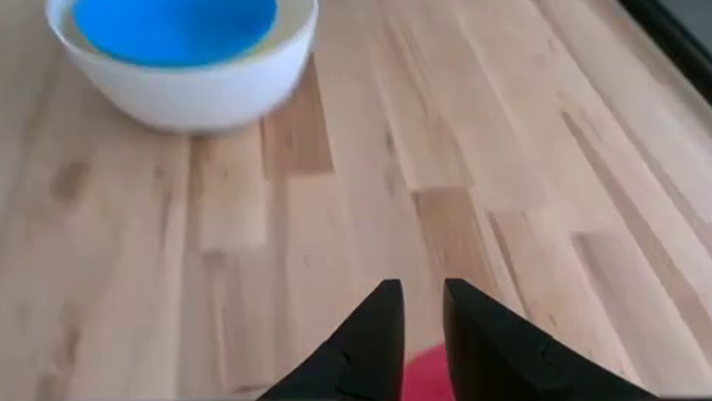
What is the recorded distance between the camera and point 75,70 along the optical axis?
34.5 centimetres

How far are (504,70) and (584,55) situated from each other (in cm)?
8.6

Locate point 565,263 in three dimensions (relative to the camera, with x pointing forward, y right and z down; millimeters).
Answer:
(275, 122, 37)

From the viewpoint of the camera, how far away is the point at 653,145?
34.7 cm

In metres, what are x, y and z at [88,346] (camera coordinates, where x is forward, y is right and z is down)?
(0.224, -0.123, 0.067)

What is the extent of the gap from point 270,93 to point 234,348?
15.5cm

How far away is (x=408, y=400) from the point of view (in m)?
0.22

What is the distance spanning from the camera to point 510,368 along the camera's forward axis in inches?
2.54

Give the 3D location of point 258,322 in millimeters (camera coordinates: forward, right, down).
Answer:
(238, -48, 60)

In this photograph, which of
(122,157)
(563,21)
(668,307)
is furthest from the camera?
(563,21)

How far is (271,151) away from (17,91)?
17.4 cm

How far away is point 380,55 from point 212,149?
0.519 ft

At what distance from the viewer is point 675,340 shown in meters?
0.25

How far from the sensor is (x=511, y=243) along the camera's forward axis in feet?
0.92

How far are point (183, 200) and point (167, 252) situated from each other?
3.5 centimetres

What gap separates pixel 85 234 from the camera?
26.2cm

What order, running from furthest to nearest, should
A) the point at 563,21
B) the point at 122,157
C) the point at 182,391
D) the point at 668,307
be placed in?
the point at 563,21 → the point at 122,157 → the point at 668,307 → the point at 182,391

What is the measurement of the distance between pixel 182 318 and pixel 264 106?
14.1 cm

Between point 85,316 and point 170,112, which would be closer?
point 85,316

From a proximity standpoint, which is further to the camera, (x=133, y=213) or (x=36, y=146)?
(x=36, y=146)

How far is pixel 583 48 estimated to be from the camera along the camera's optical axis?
1.383ft

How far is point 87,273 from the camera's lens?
0.812ft
